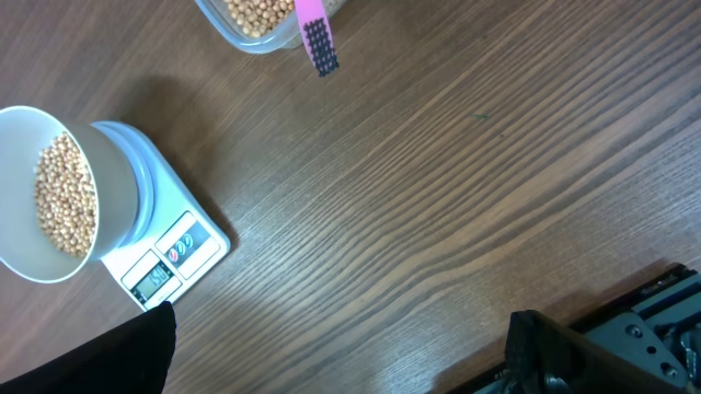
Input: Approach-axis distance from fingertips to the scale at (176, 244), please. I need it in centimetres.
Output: 26.0 centimetres
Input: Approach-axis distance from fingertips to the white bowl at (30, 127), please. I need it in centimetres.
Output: 27.6 centimetres
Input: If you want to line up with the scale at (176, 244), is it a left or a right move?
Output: Left
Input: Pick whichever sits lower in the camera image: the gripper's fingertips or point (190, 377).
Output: Point (190, 377)
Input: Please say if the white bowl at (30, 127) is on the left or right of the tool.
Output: Left
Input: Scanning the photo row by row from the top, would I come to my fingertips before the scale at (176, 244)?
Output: No
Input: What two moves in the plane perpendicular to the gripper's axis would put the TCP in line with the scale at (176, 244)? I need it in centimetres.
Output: Left 19.0 centimetres, then down 14.0 centimetres
